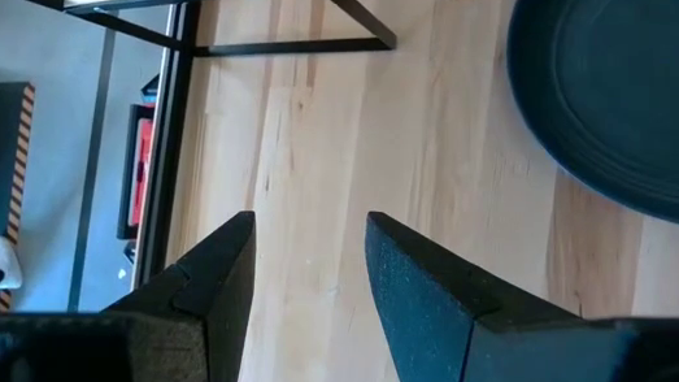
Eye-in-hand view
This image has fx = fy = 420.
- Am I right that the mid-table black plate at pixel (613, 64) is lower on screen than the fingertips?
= no
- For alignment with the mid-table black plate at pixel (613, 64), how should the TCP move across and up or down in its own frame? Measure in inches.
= right by 7.4; up by 0.9
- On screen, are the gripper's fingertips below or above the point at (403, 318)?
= above
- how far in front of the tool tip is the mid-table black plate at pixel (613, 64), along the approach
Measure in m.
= 0.153
